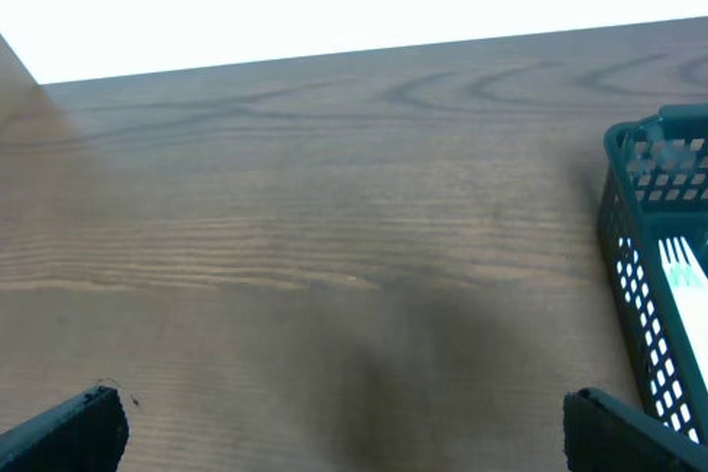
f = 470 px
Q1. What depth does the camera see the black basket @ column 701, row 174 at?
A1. approximately 340 millimetres

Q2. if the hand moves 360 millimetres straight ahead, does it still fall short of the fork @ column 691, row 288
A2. no

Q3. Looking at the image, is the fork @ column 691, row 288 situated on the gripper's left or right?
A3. right

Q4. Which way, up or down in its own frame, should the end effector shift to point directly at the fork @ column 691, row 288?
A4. down

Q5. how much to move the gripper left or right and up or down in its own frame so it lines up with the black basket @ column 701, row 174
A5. right by 267 millimetres / down by 30 millimetres

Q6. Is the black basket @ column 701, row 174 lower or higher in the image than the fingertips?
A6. higher

